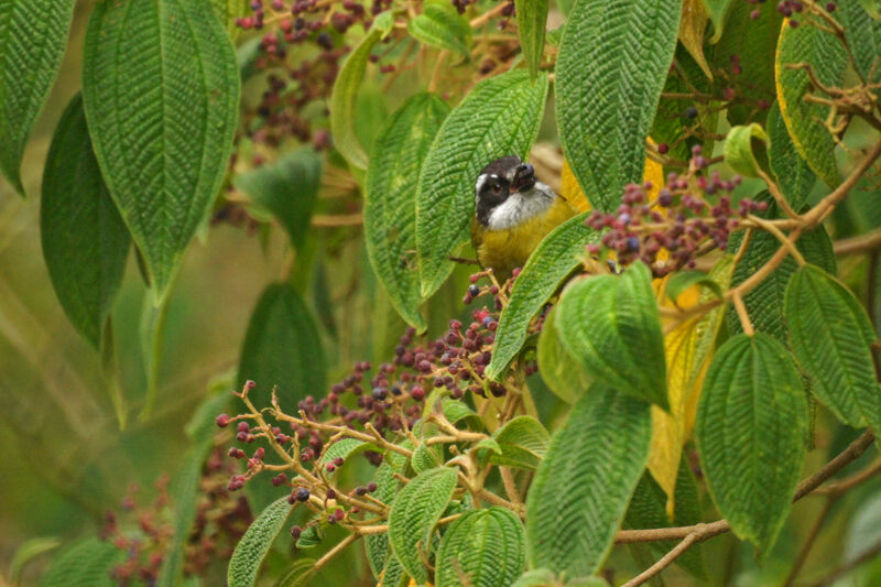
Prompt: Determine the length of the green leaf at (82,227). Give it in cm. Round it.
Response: 10 cm

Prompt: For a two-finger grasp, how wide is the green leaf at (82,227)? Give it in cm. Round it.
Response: 3 cm

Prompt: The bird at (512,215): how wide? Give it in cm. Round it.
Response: 5 cm

